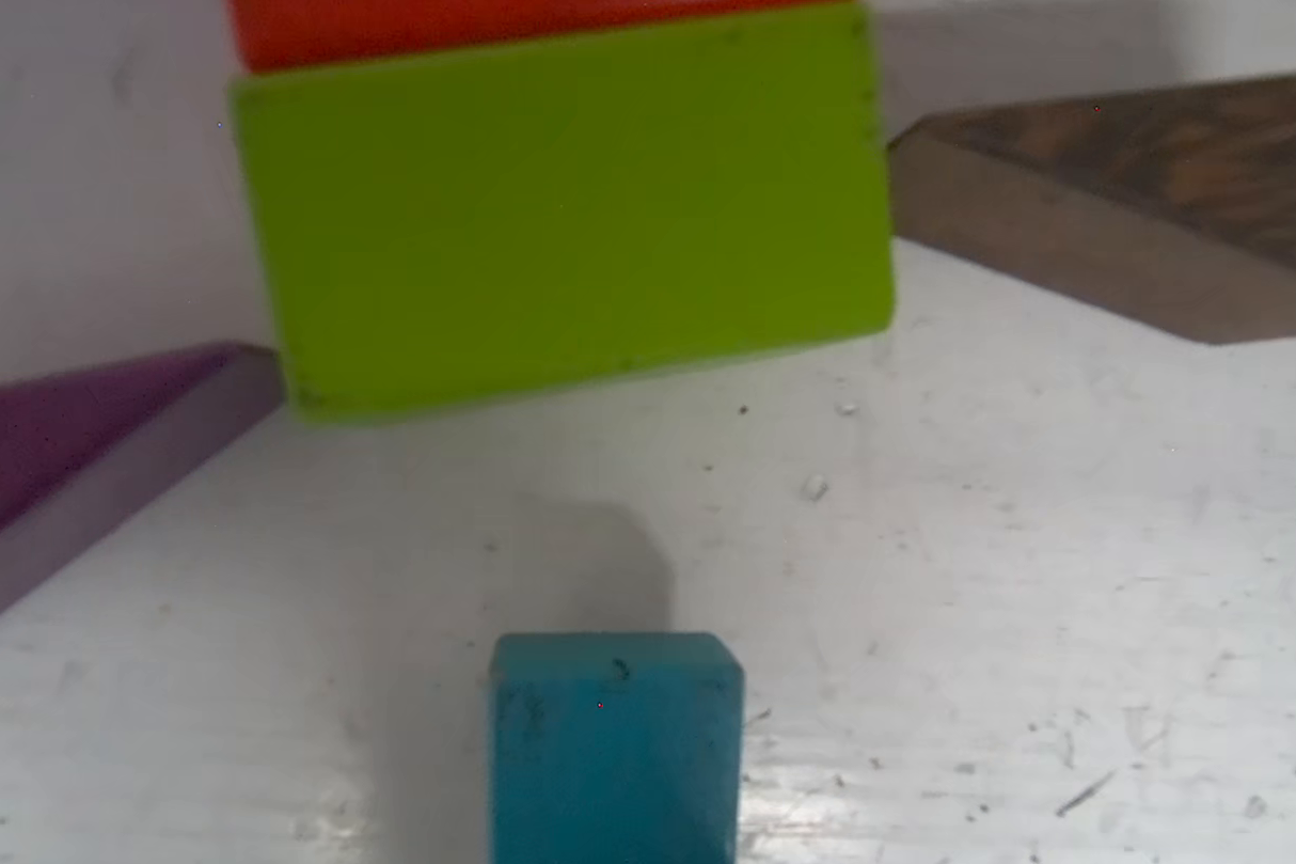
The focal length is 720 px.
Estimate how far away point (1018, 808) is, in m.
0.116
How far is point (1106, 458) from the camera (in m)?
0.109
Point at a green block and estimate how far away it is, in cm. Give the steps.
Position in the image: (558, 210)
Endpoints: (262, 252), (885, 170)
Size in pixels = √((885 - 262)² + (252 - 170)²) = 628 px
True size ≈ 6.0 cm
Depth = focal length × true size / size in pixels = 720 × 6.0 / 628 = 6.9 cm
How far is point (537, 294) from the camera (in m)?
0.069
